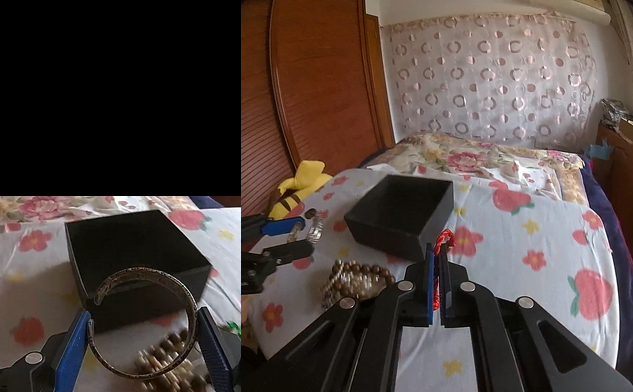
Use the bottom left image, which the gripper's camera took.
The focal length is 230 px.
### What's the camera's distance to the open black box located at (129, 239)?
Depth: 29.8 cm.

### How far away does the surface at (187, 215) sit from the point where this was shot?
Its depth is about 39.7 cm.

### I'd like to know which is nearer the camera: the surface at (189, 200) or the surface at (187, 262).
Looks like the surface at (187, 262).

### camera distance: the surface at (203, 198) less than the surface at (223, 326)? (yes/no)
No.

